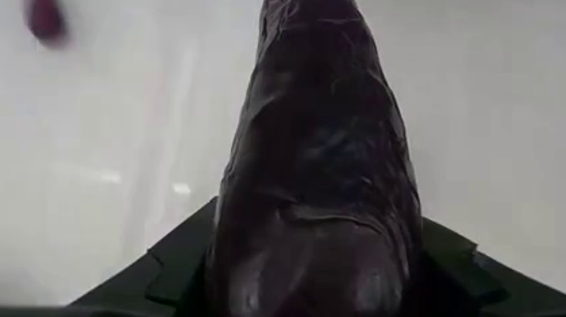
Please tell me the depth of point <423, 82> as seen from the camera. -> 33.7cm.
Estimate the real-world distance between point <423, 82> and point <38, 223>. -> 30.5cm.
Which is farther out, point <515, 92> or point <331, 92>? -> Point <515, 92>.
